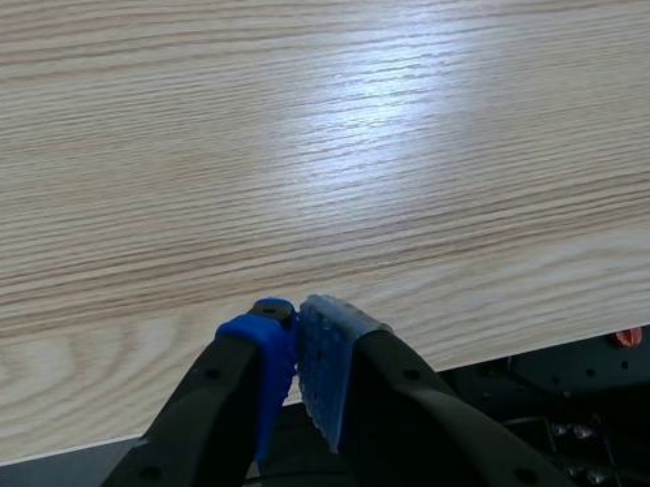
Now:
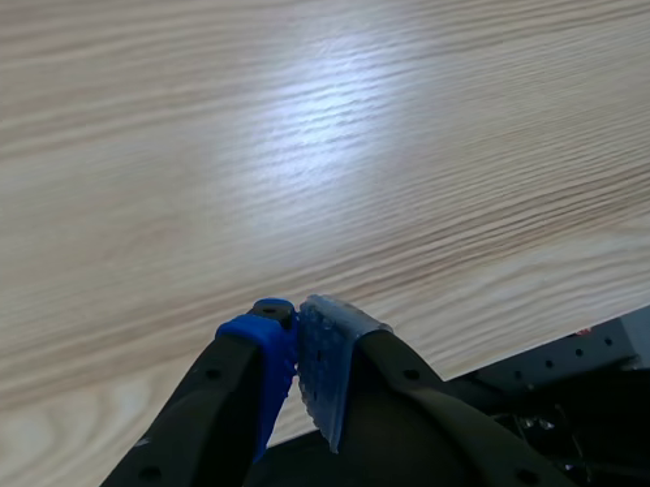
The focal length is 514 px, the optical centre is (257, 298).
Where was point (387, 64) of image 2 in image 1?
[466, 18]
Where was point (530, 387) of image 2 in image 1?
[567, 395]
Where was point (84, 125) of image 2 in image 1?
[138, 51]
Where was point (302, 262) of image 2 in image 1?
[351, 217]
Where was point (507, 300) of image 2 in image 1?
[567, 283]
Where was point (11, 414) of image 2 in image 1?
[33, 337]
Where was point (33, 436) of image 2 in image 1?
[53, 363]
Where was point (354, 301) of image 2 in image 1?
[402, 264]
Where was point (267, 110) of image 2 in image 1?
[331, 54]
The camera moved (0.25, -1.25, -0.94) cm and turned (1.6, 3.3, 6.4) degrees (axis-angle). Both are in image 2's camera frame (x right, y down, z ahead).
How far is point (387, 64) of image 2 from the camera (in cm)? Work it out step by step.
Match in image 1: (466, 18)
Lens distortion: small
Corrected for the turn = (466, 18) rotated by (-1.6, -3.3, -6.4) degrees = (399, 22)
Shift in y = 22 - 64 = -42 px
Pixels from centre = 22 - 298 = -276 px
Depth = (focal length · move down - pixels from centre · move ahead) / shift = (514 · (-1.25) - (-276) · (-0.94)) / (-42) = (-642.5 - 259.44) / (-42) = -901.94 / (-42) = 21.5 cm
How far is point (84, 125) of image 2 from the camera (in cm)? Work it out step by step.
Match in image 1: (138, 51)
Lens distortion: small
Corrected for the turn = (138, 51) rotated by (-1.6, -3.3, -6.4) degrees = (82, 81)
Shift in y = 81 - 125 = -44 px
Pixels from centre = 81 - 298 = -217 px
Depth = (focal length · move down - pixels from centre · move ahead) / shift = (514 · (-1.25) - (-217) · (-0.94)) / (-44) = (-642.5 - 203.98) / (-44) = -846.48 / (-44) = 19.2 cm
